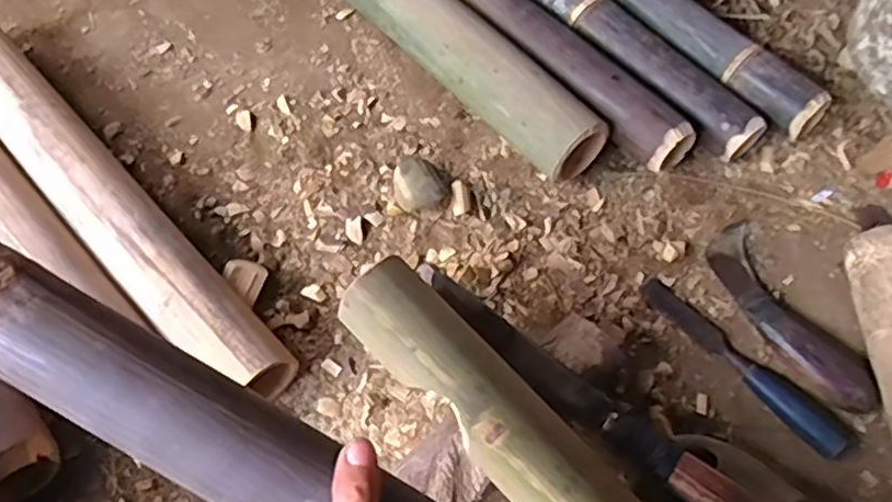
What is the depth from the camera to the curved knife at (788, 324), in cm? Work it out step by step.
Opposite edges: (715, 236), (870, 412)
Actual size across the view ≈ 22.8 cm
Size in pixels = √((870 - 715)² + (412 - 236)²) = 235 px
Focal length ≈ 710 px
Depth = focal length × actual size / size in pixels = 710 × 22.8 / 235 = 68.9 cm
